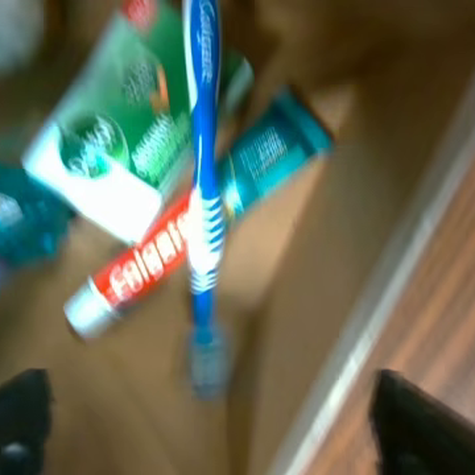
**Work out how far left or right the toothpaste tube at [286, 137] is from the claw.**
33 millimetres to the right

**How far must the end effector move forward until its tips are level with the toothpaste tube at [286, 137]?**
119 millimetres

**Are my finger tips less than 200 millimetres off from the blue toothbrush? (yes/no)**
Yes

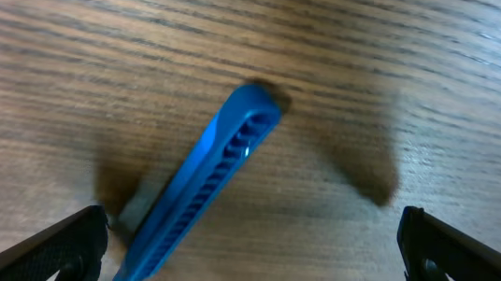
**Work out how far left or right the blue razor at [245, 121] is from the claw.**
1 millimetre to the left

